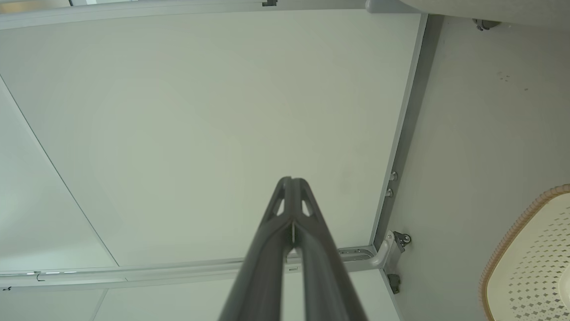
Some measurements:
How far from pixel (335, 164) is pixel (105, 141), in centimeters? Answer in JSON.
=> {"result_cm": 77.0}
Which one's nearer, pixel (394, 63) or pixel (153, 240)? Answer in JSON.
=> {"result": "pixel (394, 63)"}
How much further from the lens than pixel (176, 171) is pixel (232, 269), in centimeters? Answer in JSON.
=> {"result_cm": 21.5}
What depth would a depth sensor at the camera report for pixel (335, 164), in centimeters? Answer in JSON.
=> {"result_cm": 88.0}
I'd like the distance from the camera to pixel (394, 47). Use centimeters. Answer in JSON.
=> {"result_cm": 68.6}
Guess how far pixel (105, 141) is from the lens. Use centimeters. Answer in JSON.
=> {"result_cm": 76.8}
